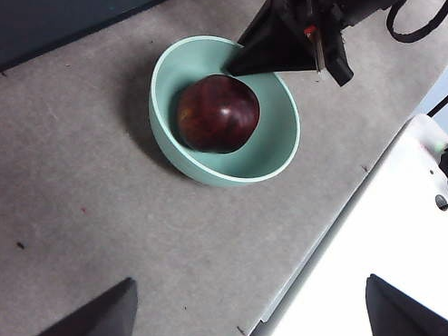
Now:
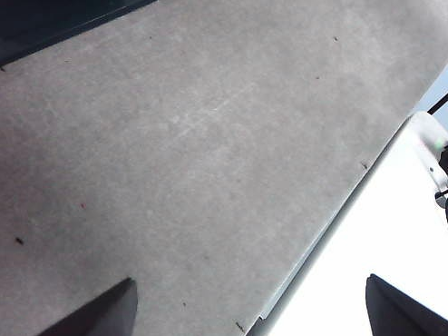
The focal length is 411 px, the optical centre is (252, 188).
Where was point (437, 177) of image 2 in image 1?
[437, 179]
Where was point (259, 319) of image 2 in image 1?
[260, 322]
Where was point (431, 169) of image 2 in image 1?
[431, 171]
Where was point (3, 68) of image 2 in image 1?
[4, 73]
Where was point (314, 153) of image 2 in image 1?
[314, 157]
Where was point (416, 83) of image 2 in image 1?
[416, 85]
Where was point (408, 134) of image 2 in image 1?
[408, 137]
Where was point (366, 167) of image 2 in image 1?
[367, 170]
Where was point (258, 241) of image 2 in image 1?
[259, 244]
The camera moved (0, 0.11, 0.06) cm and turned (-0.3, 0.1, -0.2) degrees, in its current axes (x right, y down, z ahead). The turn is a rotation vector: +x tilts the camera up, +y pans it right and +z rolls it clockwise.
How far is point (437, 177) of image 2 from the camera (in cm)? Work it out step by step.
Same point in image 1: (437, 179)
Lens distortion: small
With the camera's turn undone = (437, 179) rotated by (0.3, -0.1, 0.2) degrees = (436, 177)
Disparity in x = 436 − 437 = -1 px, too small to triangulate
Depth by eye ≈ 48.0 cm
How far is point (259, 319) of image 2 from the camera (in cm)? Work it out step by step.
Same point in image 1: (260, 322)
Lens distortion: small
With the camera's turn undone = (260, 322) rotated by (0.3, -0.1, 0.2) degrees = (259, 320)
Disparity in y = 320 − 319 = 1 px, too small to triangulate
Depth by eye ≈ 31.8 cm
